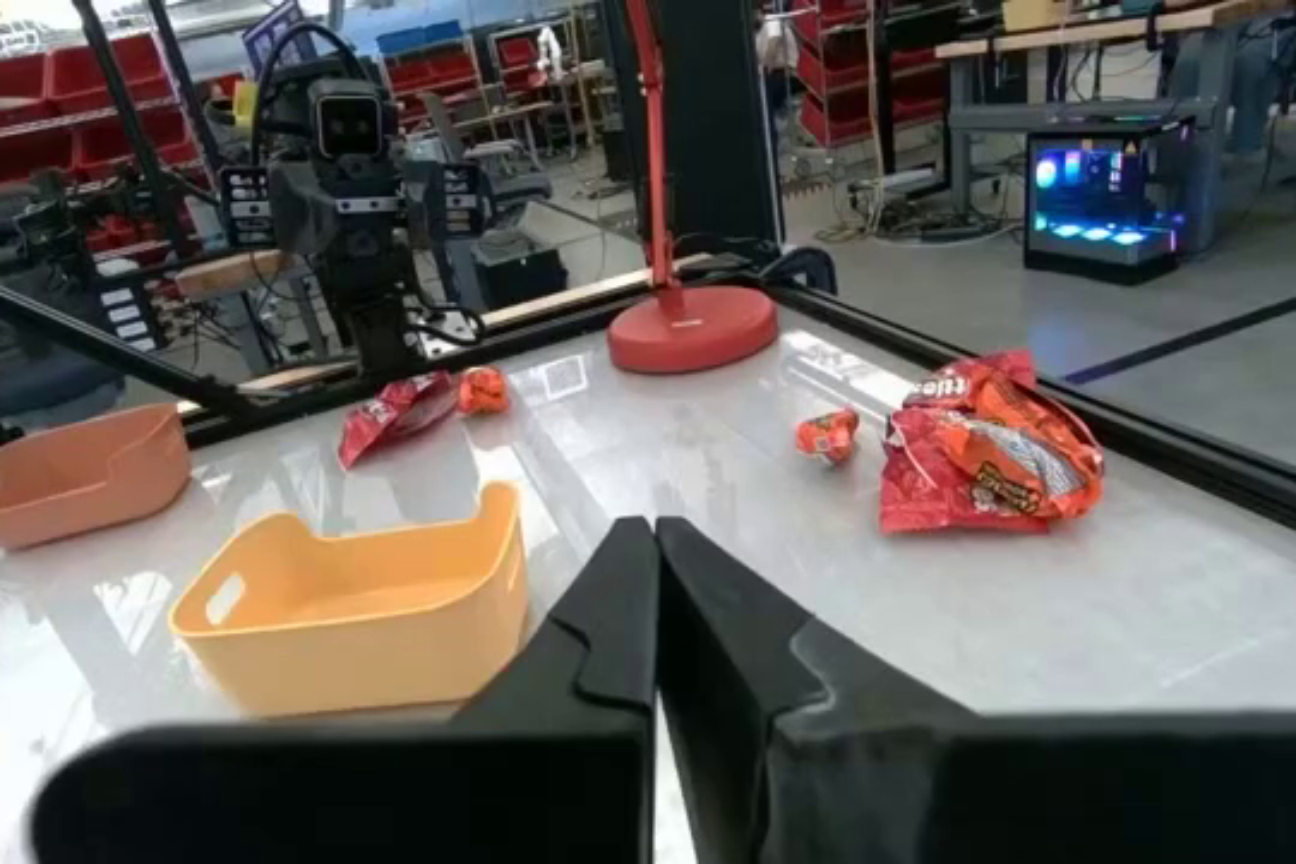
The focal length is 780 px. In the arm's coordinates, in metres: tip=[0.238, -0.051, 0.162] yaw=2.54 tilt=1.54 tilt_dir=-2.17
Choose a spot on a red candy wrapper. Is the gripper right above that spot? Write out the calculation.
Red candy wrapper: at (994, 457)
Where the gripper would land: below the picture
Gap right in the picture ≈ 0.164 m
Gap up in the picture ≈ 0.246 m
Picture right, in the arm's axes = (cos(yaw), sin(yaw)) = (cos(2.54), sin(2.54)) = (-0.824, 0.566)
Picture up, in the arm's axes = (-sin(yaw), cos(yaw)) = (-0.566, -0.824)
Move = gap right × picture right + gap up × picture up = 0.164 × (-0.824, 0.566) + 0.246 × (-0.566, -0.824) = (-0.274, -0.110) m
Target = tip + move = (0.238, -0.051) + (-0.274, -0.110) = (-0.036, -0.161) m
Distance to move = √((-0.274)² + (-0.110)²) = 0.295 m
Lined up (within 0.02 m)? 0.295 ≥ 0.02, so no
